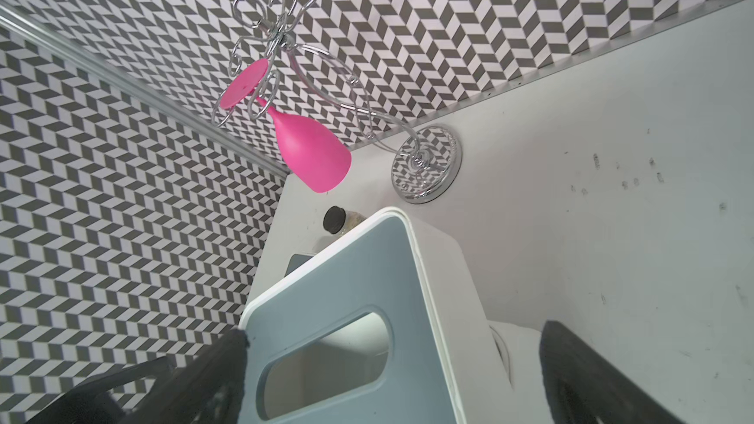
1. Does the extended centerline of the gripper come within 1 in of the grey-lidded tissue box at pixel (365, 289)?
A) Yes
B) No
B
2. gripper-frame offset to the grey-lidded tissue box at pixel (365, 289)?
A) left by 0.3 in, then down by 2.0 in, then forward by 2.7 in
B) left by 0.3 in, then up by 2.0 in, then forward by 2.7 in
A
